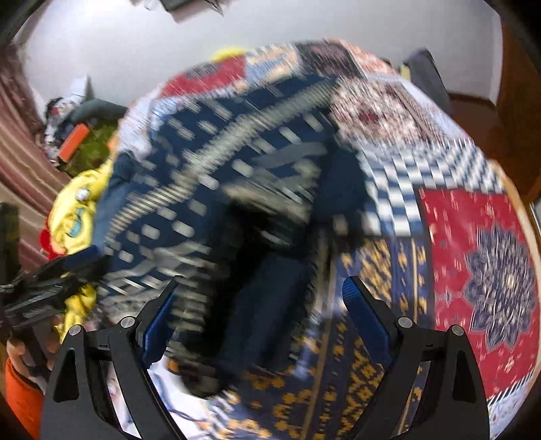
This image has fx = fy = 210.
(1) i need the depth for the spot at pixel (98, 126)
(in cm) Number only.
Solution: 95.5
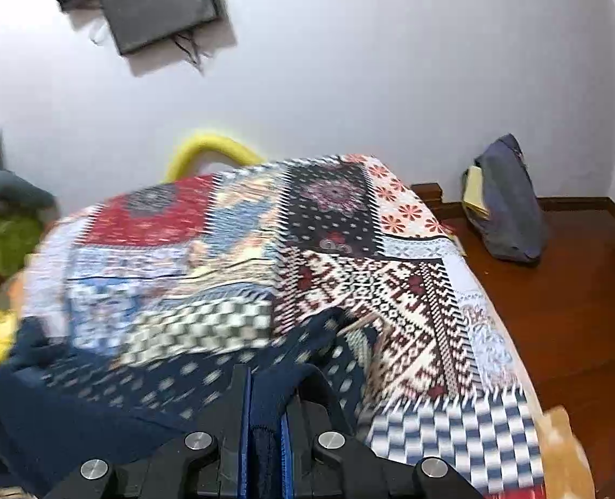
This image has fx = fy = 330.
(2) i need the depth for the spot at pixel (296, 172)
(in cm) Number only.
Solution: 57.9
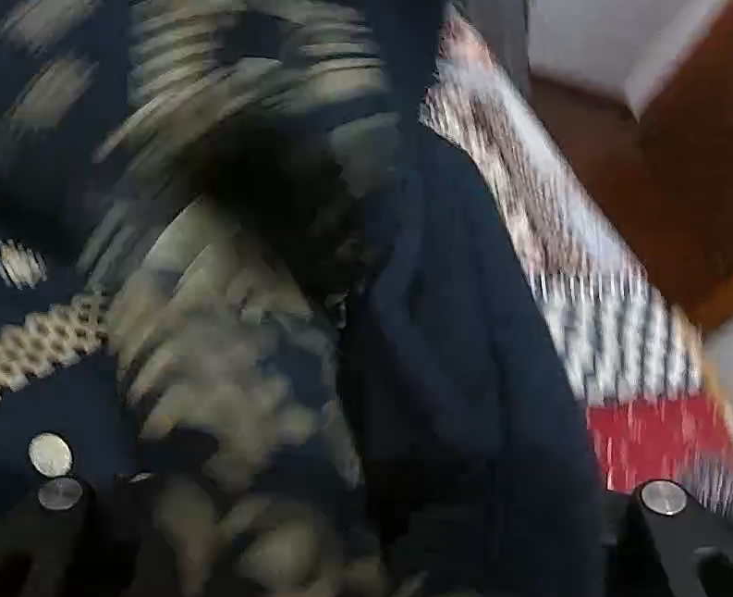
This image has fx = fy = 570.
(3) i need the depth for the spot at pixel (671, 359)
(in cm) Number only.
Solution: 33.1
